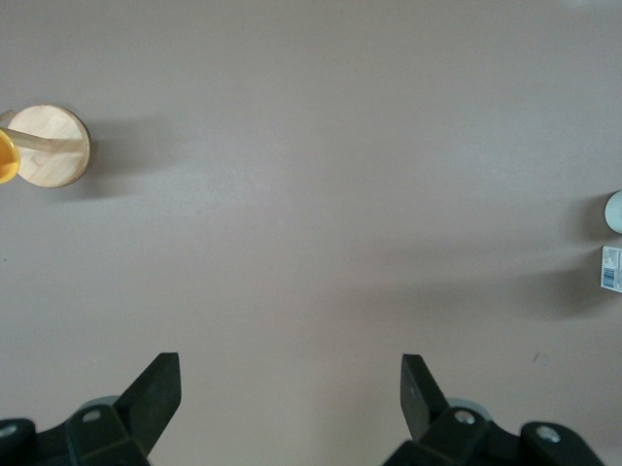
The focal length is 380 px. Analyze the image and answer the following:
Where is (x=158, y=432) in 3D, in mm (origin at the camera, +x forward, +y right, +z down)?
(130, -54, 68)

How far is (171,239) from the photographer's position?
0.628 metres

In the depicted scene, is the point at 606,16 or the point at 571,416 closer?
the point at 606,16

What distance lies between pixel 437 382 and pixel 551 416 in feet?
0.698

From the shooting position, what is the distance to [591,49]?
0.603 meters

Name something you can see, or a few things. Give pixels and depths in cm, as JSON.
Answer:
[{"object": "round wooden stand", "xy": [49, 146], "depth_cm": 60.2}]

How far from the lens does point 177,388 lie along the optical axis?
155mm

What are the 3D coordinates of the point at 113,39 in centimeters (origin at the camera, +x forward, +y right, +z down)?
(60.0, -32.3, -31.9)

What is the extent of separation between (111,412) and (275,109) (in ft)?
1.844

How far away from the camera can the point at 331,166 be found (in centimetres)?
61.8

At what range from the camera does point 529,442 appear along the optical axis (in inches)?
3.68

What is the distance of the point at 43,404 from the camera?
652 millimetres

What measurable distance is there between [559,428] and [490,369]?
0.630 metres

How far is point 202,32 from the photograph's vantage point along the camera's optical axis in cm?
60.0

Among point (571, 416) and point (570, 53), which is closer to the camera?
point (570, 53)

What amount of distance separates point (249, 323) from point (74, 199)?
358 millimetres

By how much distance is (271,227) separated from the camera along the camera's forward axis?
0.627 meters
